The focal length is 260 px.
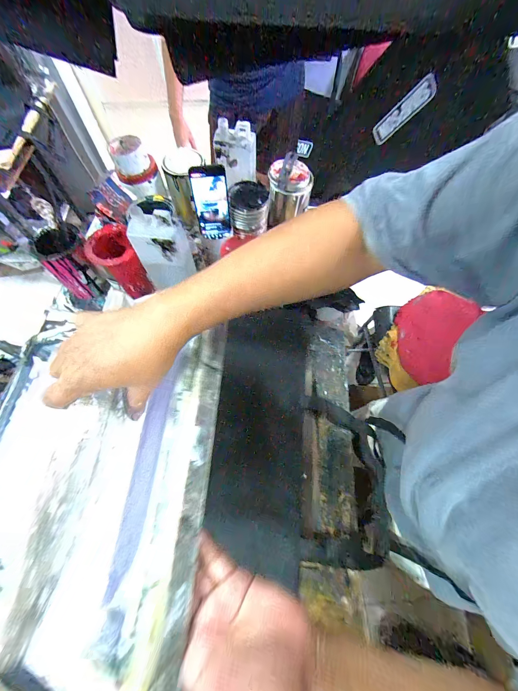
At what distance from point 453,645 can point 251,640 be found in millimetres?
378

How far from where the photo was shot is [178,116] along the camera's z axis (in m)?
1.03

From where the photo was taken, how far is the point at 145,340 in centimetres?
21.9

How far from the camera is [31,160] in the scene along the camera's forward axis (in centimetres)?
50.6

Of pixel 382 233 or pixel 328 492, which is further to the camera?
pixel 328 492

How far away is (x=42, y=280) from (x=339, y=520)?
109.4 centimetres

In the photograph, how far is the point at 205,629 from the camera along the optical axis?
215mm

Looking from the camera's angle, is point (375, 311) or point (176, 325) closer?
point (176, 325)

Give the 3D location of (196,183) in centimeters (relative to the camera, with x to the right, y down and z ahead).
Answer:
(-13.5, -34.6, 54.7)

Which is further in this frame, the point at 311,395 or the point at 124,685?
the point at 311,395

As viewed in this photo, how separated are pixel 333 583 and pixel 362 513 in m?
0.12

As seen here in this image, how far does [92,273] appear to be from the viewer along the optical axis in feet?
2.07

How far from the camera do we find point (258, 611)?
0.722ft

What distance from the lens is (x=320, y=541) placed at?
45.8 cm

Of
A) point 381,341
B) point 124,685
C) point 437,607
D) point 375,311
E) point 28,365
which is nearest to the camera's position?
point 124,685

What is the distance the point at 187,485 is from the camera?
0.25m

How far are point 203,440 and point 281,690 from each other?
0.18 meters

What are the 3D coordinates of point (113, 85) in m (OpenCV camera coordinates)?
(-0.845, -1.514, 1.487)

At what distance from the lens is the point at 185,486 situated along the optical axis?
24.4 centimetres

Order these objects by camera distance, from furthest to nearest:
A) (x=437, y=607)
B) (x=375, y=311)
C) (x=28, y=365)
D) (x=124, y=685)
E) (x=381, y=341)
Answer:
(x=375, y=311), (x=381, y=341), (x=28, y=365), (x=437, y=607), (x=124, y=685)

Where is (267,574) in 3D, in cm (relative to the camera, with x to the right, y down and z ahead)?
(1.5, 38.6, 43.1)

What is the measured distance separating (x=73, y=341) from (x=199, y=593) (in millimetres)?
255

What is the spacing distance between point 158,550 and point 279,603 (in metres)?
0.12
